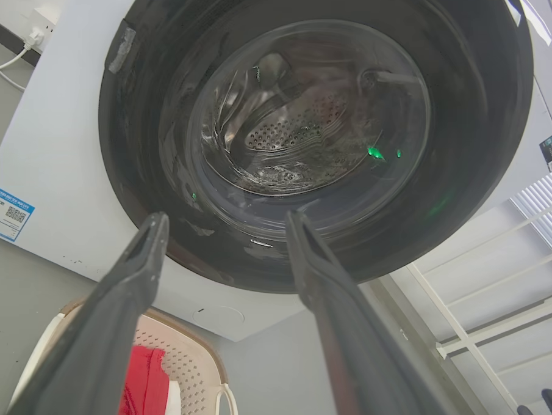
- How far away from the viewer does the spot at pixel (152,115) sit in inches?
- approximately 13.1 inches
- Could you check which is nearer to the camera, the spot at pixel (395,161) or the spot at pixel (319,11)?
- the spot at pixel (319,11)
- Check whether the spot at pixel (45,223) lies at a greater depth than the point @ (191,365).
- no
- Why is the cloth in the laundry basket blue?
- It's actually red, with something white beside it.
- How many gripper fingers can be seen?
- Two.
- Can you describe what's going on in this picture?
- A gripper with two dark fingers is held in front of a white front-loading washing machine with a dark round door. A light-coloured basket holding red and white items sits on the grey floor below. A white rack or frame stands off to the right.
